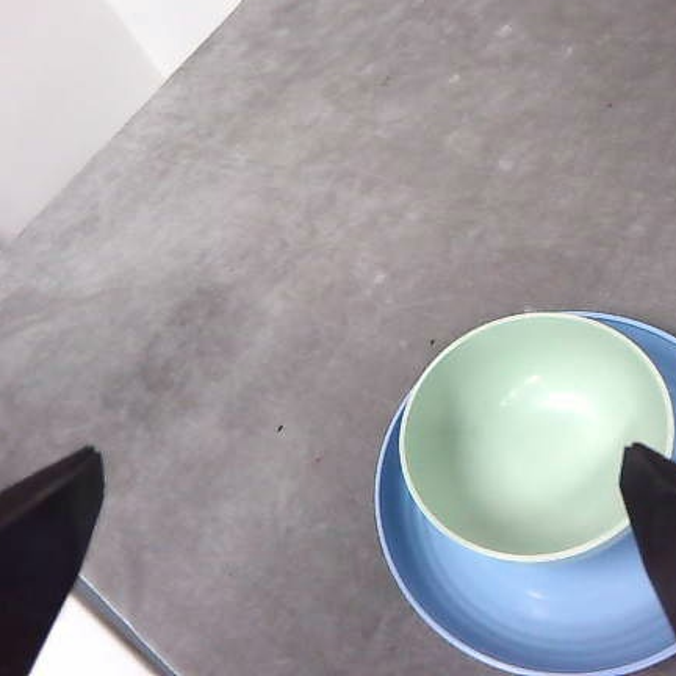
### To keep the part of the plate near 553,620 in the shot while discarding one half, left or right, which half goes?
Left

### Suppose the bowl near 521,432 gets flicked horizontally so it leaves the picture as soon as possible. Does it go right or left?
Right

